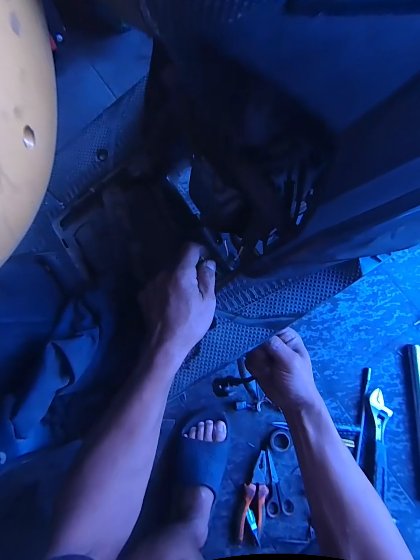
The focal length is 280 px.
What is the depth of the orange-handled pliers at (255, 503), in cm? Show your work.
Opposite edges: (265, 450), (252, 535)
Real size across the line of sight ≈ 18.3 cm
Size in pixels = √((265 − 252)² + (535 − 450)²) = 86 px
Depth = focal length × real size ÷ size in pixels = 280 × 18.3 ÷ 86 = 59.6 cm
